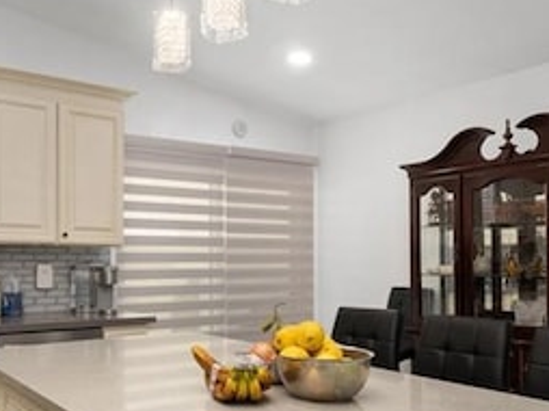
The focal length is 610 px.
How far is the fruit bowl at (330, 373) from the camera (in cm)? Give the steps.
Edge pixels: (274, 369), (371, 369)
True span ≈ 24.1 cm
Span in the image = 371 − 274 = 97 px
Depth = focal length × true span / span in the image = 610 × 24.1 / 97 = 151.6 cm
